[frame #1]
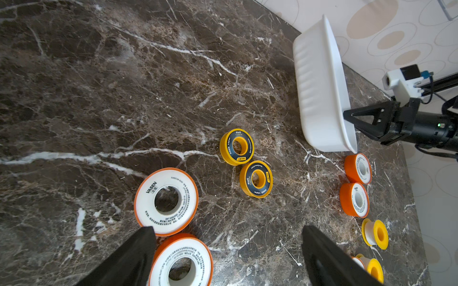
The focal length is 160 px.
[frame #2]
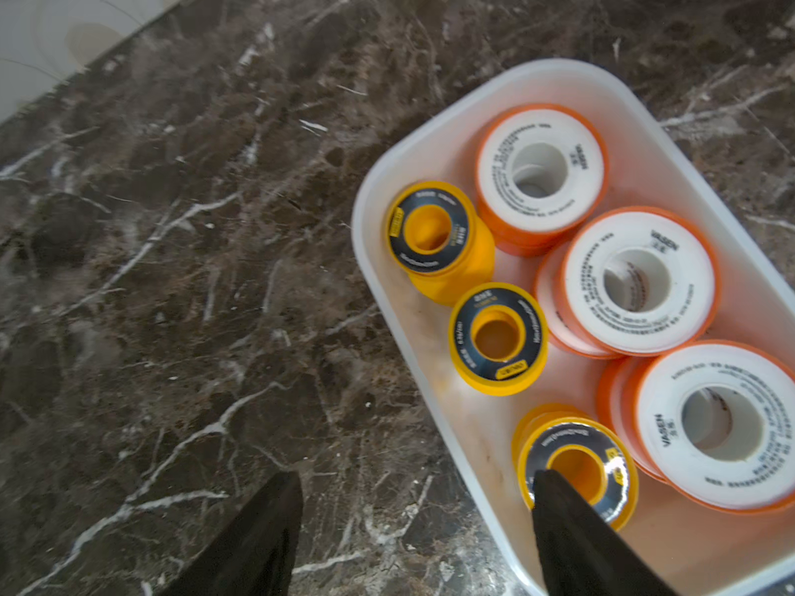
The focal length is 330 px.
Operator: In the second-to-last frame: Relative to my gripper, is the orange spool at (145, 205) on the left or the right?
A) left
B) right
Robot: A
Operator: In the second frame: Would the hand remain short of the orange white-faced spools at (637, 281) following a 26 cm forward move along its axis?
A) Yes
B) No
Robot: B
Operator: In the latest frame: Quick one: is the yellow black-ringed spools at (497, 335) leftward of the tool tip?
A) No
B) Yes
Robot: A
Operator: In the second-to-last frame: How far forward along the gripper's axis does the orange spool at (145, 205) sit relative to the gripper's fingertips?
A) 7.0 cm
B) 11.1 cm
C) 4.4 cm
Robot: A
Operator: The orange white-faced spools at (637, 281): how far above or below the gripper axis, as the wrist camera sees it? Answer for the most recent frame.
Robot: Up 1.3 cm
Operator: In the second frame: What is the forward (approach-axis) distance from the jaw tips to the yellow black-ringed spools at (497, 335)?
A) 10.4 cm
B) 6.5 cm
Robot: A
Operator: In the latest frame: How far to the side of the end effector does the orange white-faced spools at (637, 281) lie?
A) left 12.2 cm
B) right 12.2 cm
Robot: B
